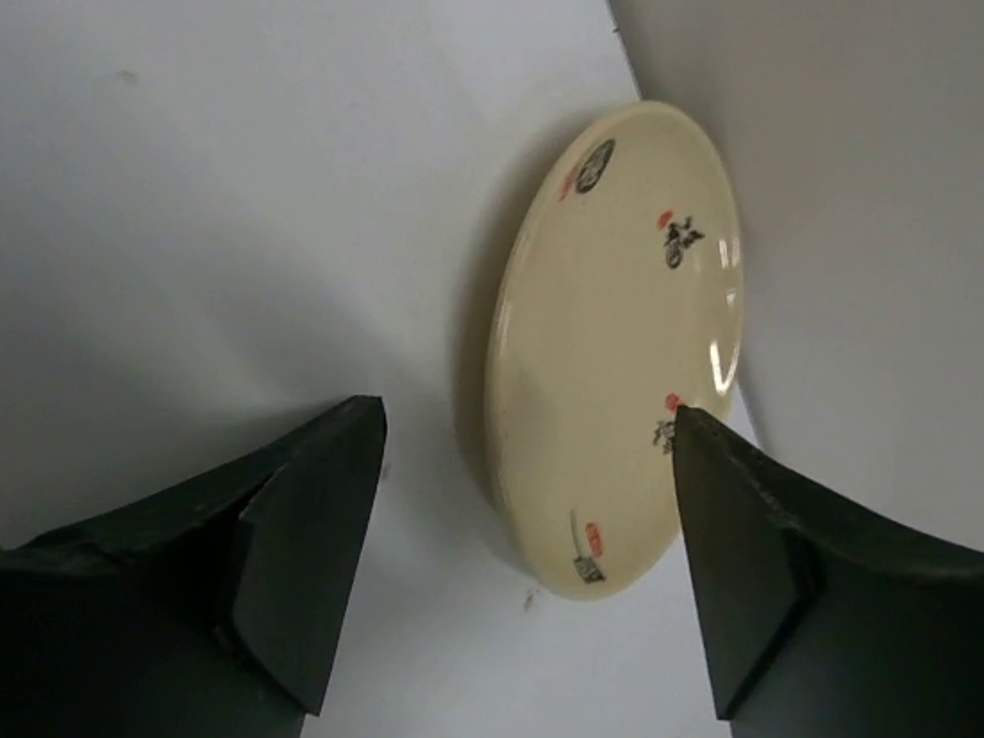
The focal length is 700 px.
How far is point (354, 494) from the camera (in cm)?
13.5
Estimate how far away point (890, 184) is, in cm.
21.8
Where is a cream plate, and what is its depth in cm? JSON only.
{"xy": [617, 324], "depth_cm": 22.3}
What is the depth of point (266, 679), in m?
0.10
